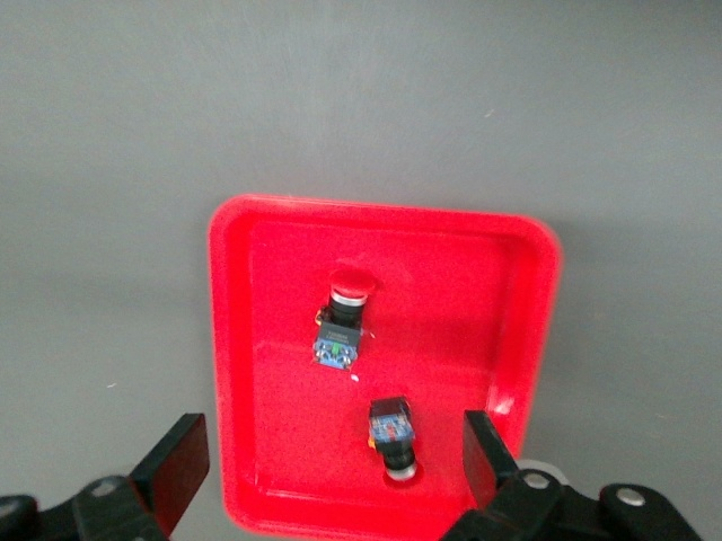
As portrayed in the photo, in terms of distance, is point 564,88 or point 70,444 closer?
point 564,88

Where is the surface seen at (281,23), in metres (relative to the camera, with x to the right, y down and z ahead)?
(-0.059, -0.180, 0.310)

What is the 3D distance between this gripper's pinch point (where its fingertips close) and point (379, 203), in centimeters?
21.5

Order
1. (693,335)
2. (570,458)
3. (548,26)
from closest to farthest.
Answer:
(548,26)
(693,335)
(570,458)

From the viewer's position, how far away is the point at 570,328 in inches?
14.36

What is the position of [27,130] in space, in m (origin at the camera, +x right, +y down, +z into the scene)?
(-0.270, -0.117, 0.348)

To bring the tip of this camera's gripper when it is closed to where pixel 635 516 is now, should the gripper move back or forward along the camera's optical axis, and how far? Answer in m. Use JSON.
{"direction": "back", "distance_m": 0.074}

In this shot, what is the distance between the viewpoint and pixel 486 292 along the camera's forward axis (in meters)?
0.359

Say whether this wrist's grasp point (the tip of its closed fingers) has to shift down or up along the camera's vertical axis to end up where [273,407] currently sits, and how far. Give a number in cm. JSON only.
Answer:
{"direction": "down", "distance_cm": 6.3}

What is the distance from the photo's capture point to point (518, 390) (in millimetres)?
357

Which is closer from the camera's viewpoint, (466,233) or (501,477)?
(501,477)

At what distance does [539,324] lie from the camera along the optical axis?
0.337 metres

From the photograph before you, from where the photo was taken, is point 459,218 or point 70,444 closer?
point 459,218

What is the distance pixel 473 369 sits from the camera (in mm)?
382

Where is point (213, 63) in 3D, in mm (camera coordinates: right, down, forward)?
(-112, -157, 322)

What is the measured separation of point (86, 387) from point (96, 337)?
0.192ft

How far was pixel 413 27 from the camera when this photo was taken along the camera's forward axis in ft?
0.998

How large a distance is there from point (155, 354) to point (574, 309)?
37.3 cm

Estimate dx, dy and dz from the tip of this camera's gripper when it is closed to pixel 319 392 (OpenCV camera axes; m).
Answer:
(-0.031, 0.046, 0.238)

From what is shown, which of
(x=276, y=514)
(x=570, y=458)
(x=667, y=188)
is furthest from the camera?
(x=276, y=514)

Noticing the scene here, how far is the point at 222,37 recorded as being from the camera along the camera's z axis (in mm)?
316

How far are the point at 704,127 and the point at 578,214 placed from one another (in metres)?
0.101

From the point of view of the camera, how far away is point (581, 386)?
14.99 inches

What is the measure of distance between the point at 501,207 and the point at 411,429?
0.203 metres

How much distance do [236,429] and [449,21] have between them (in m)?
0.377

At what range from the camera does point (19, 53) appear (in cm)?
33.0

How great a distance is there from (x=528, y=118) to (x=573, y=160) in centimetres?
4.7
